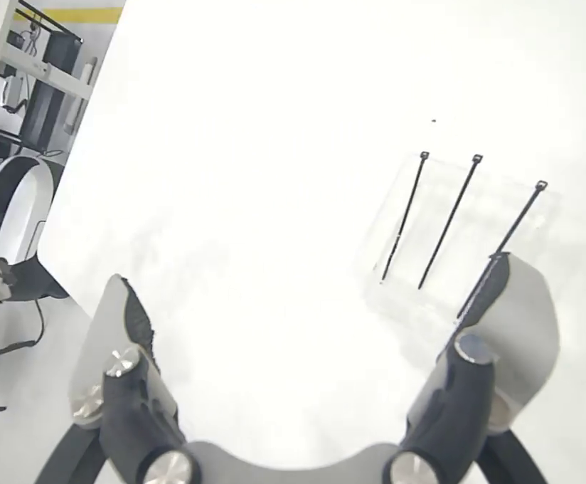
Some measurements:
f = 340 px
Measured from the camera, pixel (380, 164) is 27.5 centimetres away.
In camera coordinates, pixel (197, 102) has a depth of 41.4 centimetres.
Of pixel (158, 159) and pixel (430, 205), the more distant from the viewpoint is pixel (158, 159).
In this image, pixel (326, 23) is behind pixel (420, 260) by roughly 8.3 centimetres.
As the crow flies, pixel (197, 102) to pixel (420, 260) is 33.4 centimetres.
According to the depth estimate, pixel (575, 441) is 17.7 centimetres from the camera.
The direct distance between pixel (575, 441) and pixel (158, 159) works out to 48.7 centimetres.
